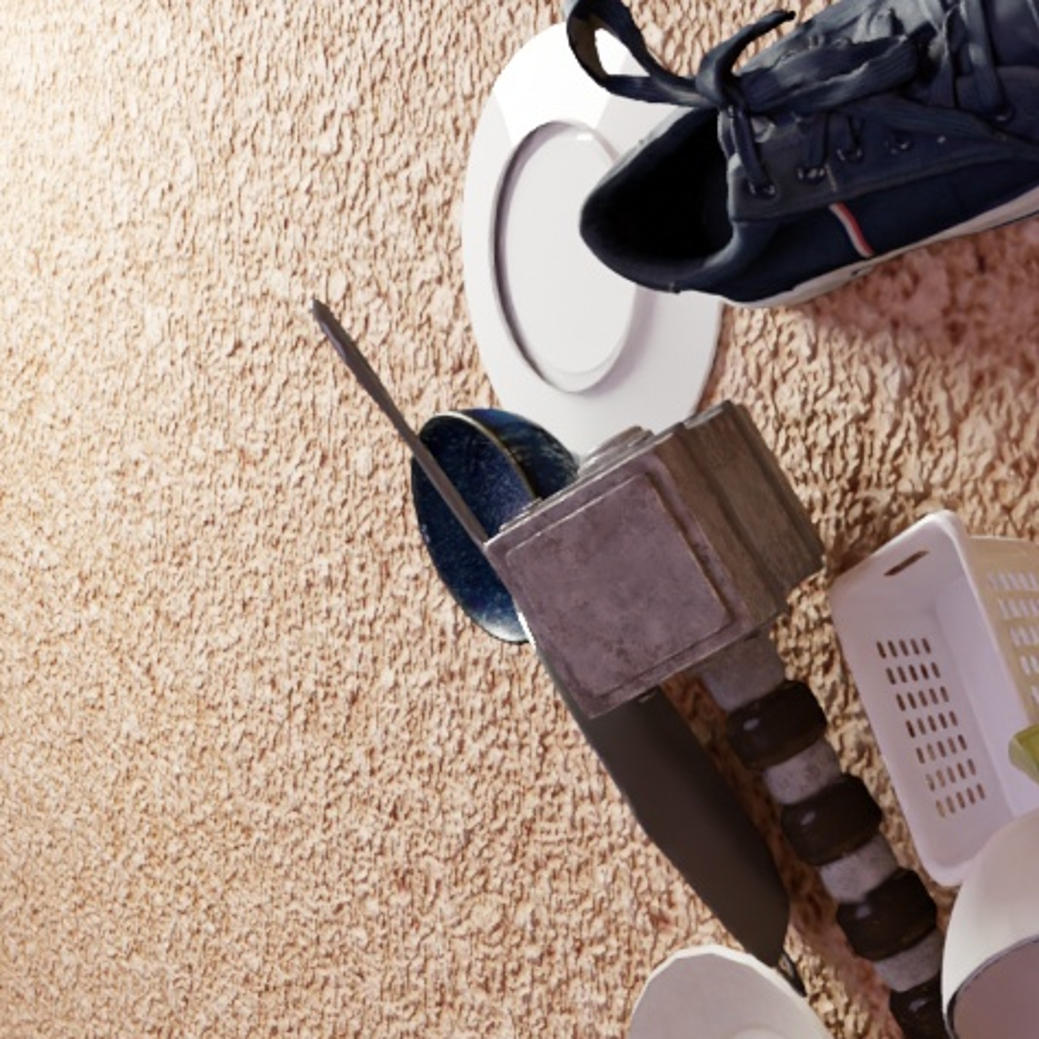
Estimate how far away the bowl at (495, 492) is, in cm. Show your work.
Edges: (493, 407), (493, 637)
Real span: about 11.0 cm
Apparent span = 637 - 407 = 230 px
Focal length: about 2010 px
Distance from the camera = focal length * real span / apparent span = 2010 * 11.0 / 230 = 96.1 cm
